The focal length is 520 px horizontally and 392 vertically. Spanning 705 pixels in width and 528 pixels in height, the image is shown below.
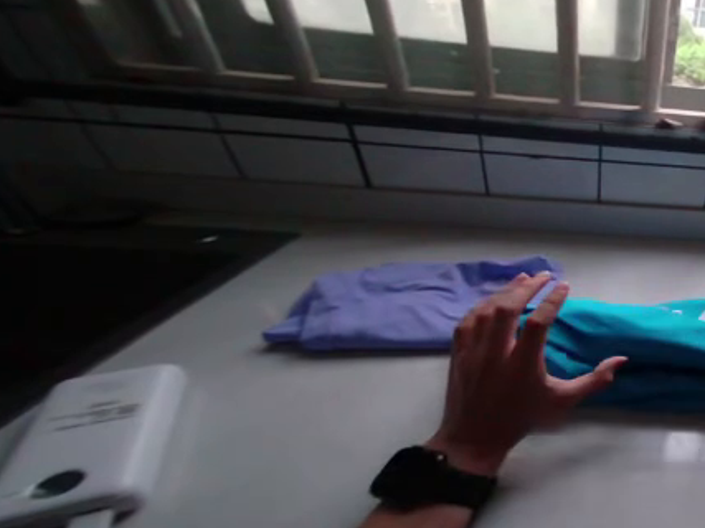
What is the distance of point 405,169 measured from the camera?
0.772m

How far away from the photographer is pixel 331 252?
2.492ft

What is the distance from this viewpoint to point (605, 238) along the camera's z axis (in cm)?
70.7

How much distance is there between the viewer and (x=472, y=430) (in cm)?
35.9

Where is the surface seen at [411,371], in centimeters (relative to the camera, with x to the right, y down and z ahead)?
(4.0, 12.7, 52.5)

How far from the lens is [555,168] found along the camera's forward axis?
681 mm

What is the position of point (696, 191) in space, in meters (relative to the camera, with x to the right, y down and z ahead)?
(0.398, -0.139, 0.610)

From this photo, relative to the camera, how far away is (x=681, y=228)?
652 mm

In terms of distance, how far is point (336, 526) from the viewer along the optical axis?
1.309ft

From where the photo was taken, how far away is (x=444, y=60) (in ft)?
2.217

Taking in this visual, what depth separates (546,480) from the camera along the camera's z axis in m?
0.368
